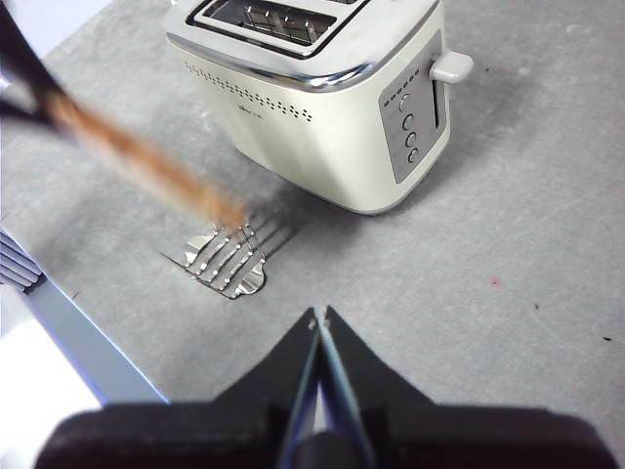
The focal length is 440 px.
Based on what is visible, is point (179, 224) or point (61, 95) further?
point (179, 224)

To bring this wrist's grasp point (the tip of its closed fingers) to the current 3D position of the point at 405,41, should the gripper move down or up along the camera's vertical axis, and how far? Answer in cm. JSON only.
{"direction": "up", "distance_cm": 16.6}

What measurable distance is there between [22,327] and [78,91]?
446 millimetres

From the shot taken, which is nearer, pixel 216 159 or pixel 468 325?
pixel 468 325

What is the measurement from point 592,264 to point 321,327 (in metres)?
0.335

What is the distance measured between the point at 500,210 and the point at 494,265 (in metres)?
0.058

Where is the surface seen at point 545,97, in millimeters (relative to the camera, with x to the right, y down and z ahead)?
(237, -143, 467)

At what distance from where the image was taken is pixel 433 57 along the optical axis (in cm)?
34.7

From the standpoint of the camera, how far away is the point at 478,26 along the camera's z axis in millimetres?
556

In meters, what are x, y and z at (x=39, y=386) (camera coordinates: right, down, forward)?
(-0.291, 0.159, 0.458)

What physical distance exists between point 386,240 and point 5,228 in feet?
1.788

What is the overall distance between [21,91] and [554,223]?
41.7 cm

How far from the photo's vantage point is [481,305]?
0.373 m

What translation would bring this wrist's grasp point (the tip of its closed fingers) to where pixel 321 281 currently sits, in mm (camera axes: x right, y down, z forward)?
(0, 18, 307)

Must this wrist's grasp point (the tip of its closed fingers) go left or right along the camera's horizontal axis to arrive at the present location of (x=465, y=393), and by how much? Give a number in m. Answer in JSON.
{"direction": "right", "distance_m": 0.111}

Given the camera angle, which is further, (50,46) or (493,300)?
(50,46)

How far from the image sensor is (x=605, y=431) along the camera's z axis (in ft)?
0.993

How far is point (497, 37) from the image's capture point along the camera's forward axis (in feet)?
1.754

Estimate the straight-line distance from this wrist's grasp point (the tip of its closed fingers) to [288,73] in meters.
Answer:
0.249

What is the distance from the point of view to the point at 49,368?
18.39 inches

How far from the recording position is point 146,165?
282 millimetres

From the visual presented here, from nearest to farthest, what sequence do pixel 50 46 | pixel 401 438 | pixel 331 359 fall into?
1. pixel 401 438
2. pixel 331 359
3. pixel 50 46

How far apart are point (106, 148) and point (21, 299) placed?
0.369 metres

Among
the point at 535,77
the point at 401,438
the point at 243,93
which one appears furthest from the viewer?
the point at 535,77

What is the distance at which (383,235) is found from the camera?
1.433ft

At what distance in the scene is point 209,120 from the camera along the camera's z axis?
2.033ft

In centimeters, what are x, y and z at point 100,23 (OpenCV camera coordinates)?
(-44.2, -42.0, 88.7)
